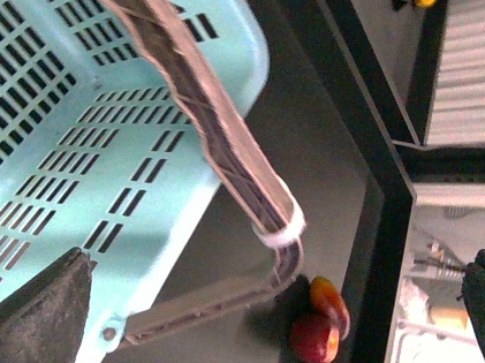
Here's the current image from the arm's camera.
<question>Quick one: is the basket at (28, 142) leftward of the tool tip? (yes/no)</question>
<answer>yes</answer>
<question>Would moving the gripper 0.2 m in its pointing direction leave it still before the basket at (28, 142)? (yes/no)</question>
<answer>yes</answer>
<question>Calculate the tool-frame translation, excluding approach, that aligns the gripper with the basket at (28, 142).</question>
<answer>0.196 m to the left / 0.122 m down</answer>
